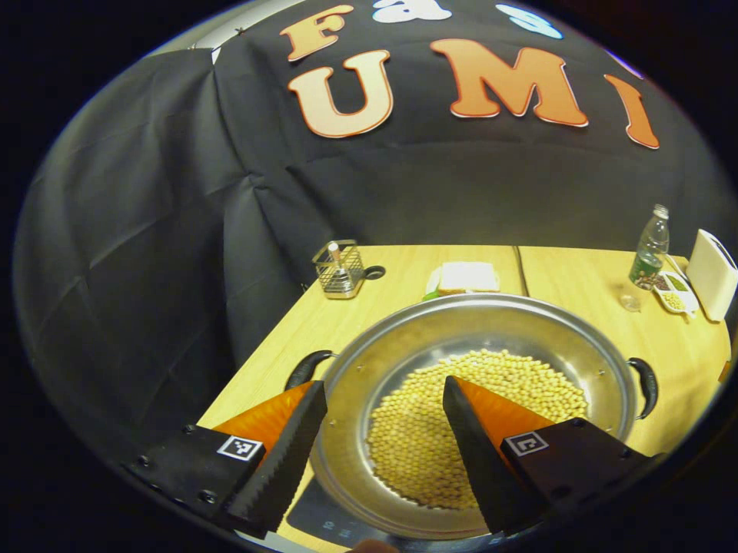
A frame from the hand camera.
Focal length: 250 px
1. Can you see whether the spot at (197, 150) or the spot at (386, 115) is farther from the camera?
It would be the spot at (197, 150).
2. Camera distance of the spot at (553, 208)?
That's 51.6 centimeters.
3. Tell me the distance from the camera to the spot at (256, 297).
Depth: 110.3 centimeters.
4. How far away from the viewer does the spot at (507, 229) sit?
I'd say 61.8 centimeters.
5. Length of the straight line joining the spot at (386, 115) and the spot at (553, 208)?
Just about 53.9 centimeters.
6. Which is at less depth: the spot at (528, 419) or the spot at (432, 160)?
The spot at (528, 419) is the nearer one.
